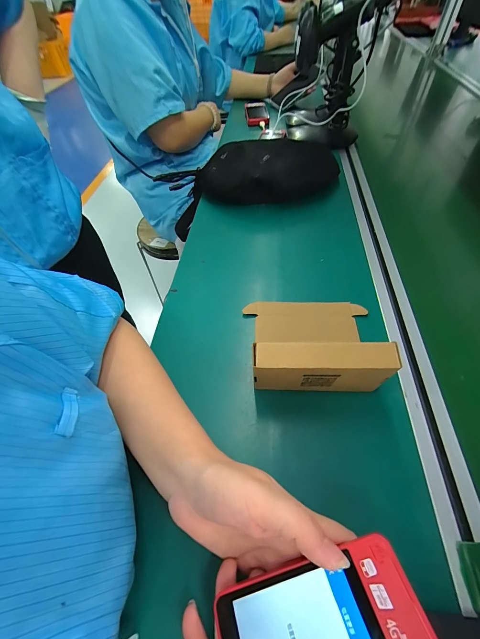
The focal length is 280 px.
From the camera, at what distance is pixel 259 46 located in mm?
1148

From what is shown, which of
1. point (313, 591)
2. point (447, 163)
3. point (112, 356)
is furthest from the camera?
point (447, 163)

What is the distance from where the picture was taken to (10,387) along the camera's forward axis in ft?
0.54

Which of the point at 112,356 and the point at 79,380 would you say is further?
the point at 112,356

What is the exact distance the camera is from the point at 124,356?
11.43 inches

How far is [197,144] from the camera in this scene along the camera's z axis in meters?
0.76

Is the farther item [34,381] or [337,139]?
[337,139]

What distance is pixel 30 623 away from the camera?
0.14m

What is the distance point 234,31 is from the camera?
1.10 metres

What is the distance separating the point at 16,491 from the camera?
0.16 meters

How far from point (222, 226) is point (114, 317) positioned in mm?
292

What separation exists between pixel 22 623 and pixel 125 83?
763 mm

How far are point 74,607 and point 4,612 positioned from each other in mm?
35

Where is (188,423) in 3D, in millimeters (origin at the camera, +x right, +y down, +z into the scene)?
(-44, 89, 238)

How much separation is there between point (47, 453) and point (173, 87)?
0.72 metres

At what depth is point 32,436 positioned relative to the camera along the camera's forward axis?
0.563 ft

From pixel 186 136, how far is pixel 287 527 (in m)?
0.81

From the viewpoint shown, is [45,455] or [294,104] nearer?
[45,455]

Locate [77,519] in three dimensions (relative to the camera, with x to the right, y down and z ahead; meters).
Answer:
(-0.103, 0.127, 0.177)

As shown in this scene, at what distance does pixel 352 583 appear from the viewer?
163 mm

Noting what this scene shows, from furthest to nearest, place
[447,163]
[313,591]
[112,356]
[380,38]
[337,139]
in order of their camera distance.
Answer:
[380,38]
[447,163]
[337,139]
[112,356]
[313,591]

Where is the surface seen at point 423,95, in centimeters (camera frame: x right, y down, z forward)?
(73.7, -90.2, 112.3)

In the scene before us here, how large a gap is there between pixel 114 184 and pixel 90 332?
243.9cm
